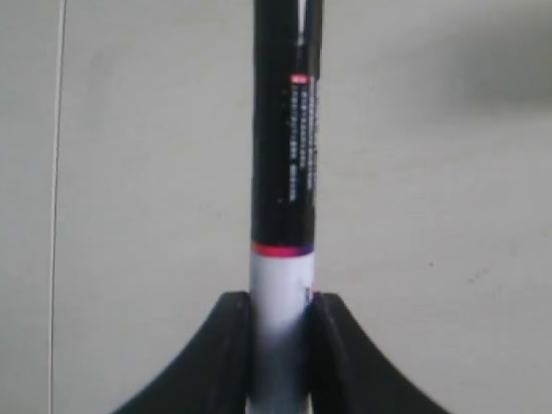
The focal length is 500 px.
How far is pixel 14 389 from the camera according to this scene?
1.479ft

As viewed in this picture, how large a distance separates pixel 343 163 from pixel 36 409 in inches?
13.28

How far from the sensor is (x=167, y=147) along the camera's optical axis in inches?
16.08

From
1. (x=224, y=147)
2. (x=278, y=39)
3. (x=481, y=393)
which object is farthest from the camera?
(x=224, y=147)

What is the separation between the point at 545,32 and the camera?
0.28 meters

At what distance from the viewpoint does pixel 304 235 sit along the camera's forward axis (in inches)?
4.06

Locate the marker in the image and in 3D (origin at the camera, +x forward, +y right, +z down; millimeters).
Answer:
(285, 159), at (99, 2, -10)

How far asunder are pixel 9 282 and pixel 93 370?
13.7 cm

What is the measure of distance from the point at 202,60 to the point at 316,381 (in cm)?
34.8

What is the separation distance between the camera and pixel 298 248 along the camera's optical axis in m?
0.10

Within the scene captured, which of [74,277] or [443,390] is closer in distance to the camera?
[443,390]

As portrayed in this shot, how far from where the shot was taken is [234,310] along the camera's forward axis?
103mm

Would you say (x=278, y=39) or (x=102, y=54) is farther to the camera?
(x=102, y=54)

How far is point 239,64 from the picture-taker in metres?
0.39

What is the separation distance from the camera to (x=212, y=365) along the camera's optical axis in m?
0.08

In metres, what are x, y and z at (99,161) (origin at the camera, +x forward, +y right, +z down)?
(0.444, -0.157, -0.041)

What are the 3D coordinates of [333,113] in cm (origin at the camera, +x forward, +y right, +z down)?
(34.1, 4.0, -6.4)

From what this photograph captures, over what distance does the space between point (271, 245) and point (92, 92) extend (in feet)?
1.36
